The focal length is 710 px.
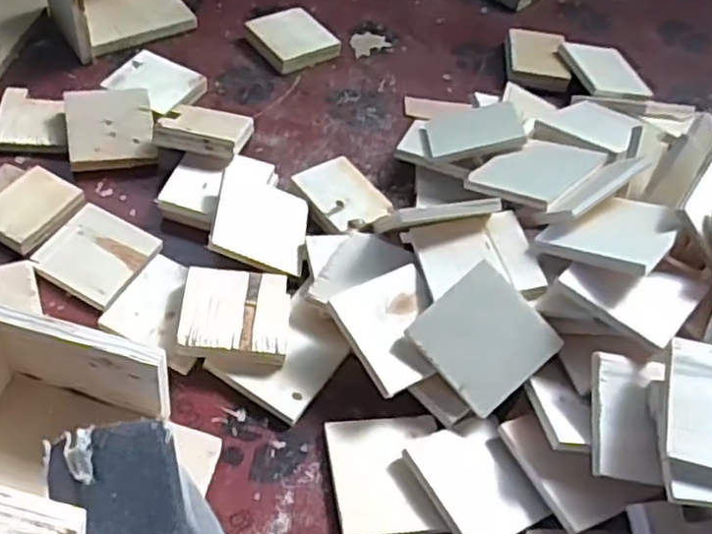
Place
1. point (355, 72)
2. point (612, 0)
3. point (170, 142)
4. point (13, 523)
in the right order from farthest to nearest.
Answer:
point (612, 0), point (355, 72), point (170, 142), point (13, 523)

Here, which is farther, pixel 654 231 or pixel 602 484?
pixel 654 231

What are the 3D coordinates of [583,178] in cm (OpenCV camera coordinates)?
(19.4, -7.6, 66.0)

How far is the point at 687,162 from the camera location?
2.077 ft

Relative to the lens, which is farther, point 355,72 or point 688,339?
point 355,72

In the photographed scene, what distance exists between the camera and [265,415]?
56.0 centimetres

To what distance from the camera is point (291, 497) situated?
0.527 metres

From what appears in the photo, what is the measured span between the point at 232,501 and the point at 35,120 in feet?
1.493

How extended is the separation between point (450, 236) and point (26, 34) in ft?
1.850

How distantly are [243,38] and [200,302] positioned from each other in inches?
16.85

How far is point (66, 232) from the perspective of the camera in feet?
2.071

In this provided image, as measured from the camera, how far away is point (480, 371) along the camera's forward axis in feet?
1.849

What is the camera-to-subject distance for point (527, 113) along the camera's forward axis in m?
0.747

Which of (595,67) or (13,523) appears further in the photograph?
(595,67)

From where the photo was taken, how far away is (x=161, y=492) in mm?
224

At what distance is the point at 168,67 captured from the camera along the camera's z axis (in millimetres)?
784

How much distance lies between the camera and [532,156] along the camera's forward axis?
2.287ft

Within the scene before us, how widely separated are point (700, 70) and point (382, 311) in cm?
60.5

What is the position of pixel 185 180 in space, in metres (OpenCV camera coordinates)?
(-0.166, -0.084, 0.678)

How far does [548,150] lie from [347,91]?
0.247m

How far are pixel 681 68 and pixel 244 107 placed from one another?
1.768 ft

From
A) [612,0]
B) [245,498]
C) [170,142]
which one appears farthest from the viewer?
[612,0]

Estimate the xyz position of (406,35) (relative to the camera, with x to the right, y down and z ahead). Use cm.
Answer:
(5.9, -28.5, 90.7)
